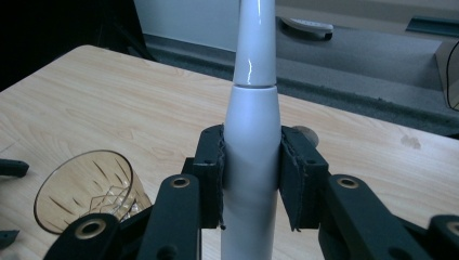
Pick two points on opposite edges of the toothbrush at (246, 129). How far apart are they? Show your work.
Actual size ~ 2.2 cm
Opposite edges: (224, 129), (280, 130)
Size in the image = sqrt((280 - 224)**2 + (130 - 129)**2) = 56 px
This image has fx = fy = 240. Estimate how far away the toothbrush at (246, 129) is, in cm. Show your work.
Depth = focal length * actual size / size in the image = 240 * 2.2 / 56 = 9.4 cm
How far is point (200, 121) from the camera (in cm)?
37.8
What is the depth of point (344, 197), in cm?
6.3
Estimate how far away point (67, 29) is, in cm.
135.8
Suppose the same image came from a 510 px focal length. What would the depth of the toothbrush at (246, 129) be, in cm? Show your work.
Depth = focal length * actual size / size in the image = 510 * 2.2 / 56 = 20.0 cm
